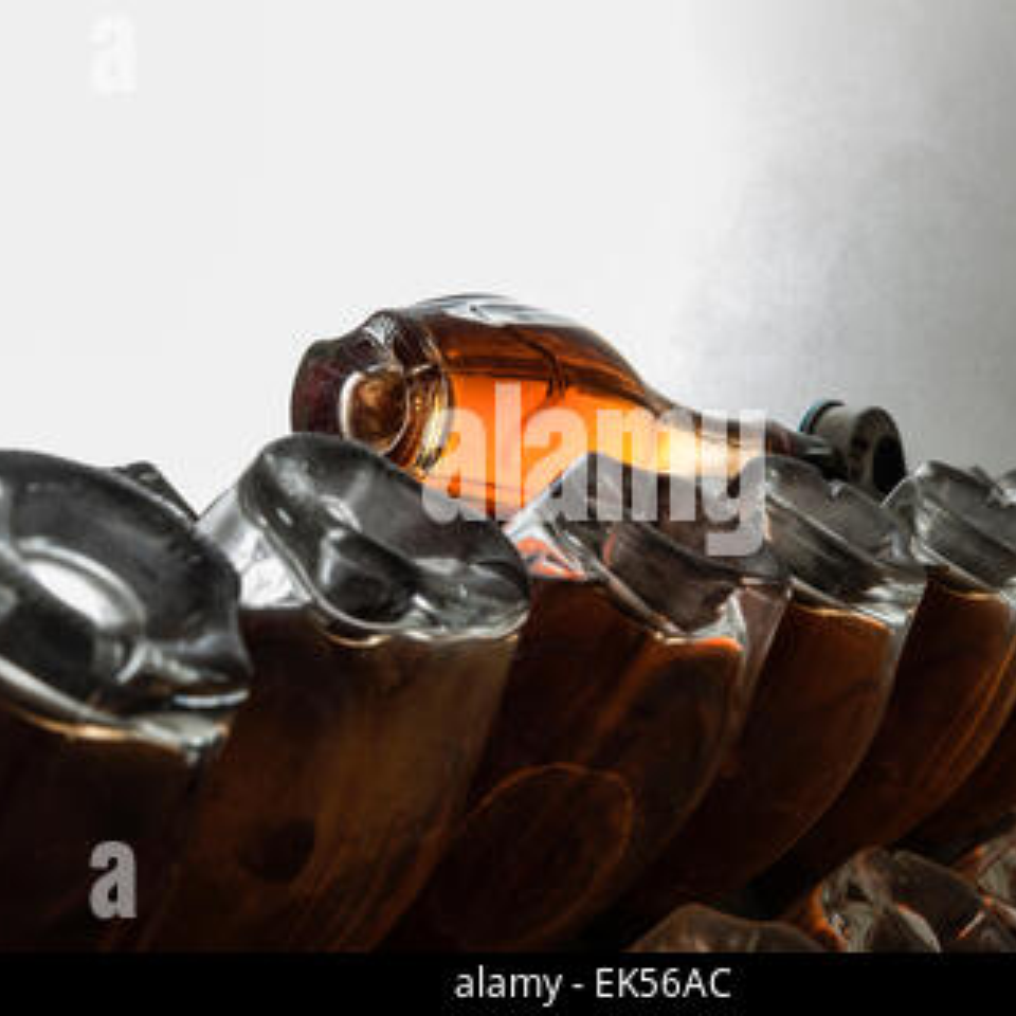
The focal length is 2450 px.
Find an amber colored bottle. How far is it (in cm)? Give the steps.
Pixel: (534, 404)
Edges: (300, 373), (896, 455)
Size in the image = √((896 - 300)² + (455 - 373)²) = 602 px
Physical size ≈ 25.0 cm
Depth = focal length × physical size / size in the image = 2450 × 25.0 / 602 = 101.7 cm
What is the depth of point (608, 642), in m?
0.675
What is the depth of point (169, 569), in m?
0.576
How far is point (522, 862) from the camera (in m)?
0.697
